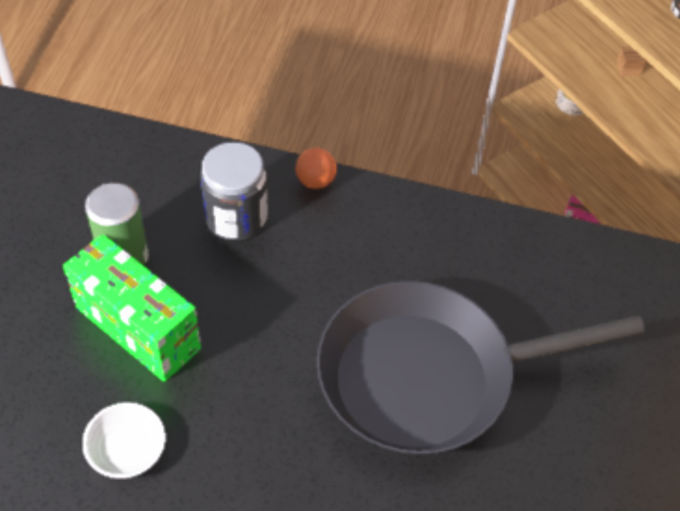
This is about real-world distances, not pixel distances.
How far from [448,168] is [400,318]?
42.98 inches

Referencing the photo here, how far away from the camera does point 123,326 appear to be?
1.328m

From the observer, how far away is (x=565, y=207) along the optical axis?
2.394 meters

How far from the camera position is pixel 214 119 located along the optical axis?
8.277 ft

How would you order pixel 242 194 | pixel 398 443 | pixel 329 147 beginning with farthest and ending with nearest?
pixel 329 147
pixel 242 194
pixel 398 443

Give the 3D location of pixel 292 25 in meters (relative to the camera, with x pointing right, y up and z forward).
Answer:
(-0.118, 0.571, 2.707)

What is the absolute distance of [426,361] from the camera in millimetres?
1387

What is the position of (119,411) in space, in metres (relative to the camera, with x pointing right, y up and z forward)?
(-0.268, -0.190, 1.317)

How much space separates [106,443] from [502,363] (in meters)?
0.494

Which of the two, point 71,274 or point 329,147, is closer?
point 71,274

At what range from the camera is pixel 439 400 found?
135.6 cm

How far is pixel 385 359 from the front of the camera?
4.548 feet

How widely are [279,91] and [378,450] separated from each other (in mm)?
1418

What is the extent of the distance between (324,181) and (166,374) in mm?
355

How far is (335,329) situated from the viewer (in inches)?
54.11

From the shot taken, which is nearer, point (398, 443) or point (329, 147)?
point (398, 443)

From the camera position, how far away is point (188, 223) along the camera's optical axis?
1.501 m
